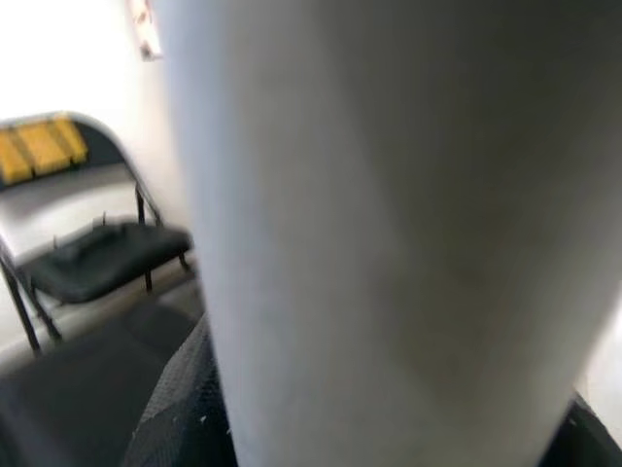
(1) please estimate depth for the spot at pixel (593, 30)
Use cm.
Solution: 4.3 cm.
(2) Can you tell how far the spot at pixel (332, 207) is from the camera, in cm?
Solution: 4.7 cm.
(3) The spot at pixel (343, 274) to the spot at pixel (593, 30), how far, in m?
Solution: 0.039 m.
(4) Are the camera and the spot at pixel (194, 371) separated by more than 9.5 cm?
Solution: No.
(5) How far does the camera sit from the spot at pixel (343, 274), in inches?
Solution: 1.9 in.
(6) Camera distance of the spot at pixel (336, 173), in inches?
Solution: 1.8 in.
